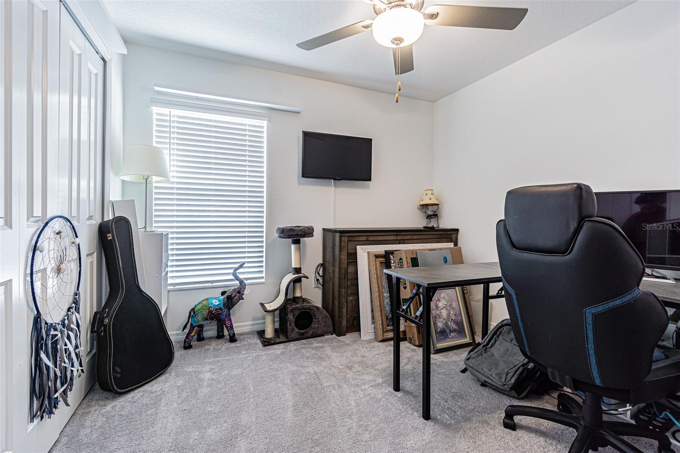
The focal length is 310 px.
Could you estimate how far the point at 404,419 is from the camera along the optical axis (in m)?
1.76

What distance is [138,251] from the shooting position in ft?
7.38

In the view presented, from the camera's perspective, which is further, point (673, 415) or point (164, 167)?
point (164, 167)

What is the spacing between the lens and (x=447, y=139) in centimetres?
374

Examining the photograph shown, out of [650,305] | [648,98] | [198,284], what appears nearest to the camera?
[650,305]

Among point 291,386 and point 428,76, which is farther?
point 428,76

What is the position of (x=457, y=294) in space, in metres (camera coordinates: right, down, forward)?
(1.18, 0.68, 3.04)

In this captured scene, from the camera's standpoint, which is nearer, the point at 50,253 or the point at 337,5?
the point at 50,253

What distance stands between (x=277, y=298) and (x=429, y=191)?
2205 mm

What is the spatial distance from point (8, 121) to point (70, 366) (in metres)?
1.22

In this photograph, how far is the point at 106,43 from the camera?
2164 mm

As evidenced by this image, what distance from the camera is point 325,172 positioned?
3.33 m

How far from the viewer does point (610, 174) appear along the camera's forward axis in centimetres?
227

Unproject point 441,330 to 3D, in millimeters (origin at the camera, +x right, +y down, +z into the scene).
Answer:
(943, 966, 2828)

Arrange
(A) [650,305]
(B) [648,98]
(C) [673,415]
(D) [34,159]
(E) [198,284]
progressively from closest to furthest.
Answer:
(A) [650,305] → (D) [34,159] → (C) [673,415] → (B) [648,98] → (E) [198,284]

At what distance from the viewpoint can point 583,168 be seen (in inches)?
95.7

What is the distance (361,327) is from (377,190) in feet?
5.25

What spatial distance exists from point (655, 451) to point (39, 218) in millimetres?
3190

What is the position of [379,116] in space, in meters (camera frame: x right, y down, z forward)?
(0.48, -1.33, 3.69)

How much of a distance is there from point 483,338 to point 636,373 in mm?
1502

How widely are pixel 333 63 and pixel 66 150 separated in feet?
7.38

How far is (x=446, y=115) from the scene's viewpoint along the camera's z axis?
3.77 metres

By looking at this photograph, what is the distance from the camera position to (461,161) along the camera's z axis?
3.53 m
